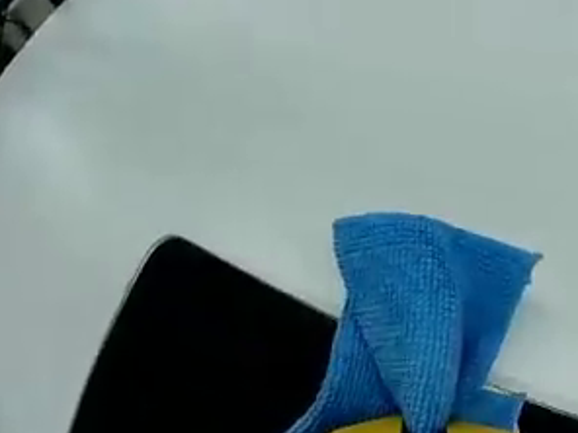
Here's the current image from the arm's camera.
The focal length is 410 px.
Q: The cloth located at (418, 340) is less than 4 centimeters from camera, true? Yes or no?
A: No.
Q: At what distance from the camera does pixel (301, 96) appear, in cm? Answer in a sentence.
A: The range from the camera to pixel (301, 96) is 21.7 centimeters.
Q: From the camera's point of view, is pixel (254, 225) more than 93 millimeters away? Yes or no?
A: Yes.
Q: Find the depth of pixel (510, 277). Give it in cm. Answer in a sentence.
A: Pixel (510, 277) is at a depth of 10.0 centimeters.
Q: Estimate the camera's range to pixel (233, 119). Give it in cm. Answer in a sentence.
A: In camera coordinates, pixel (233, 119) has a depth of 22.7 centimeters.
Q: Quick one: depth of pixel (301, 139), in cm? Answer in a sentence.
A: From the lens, pixel (301, 139) is about 20.2 centimeters away.
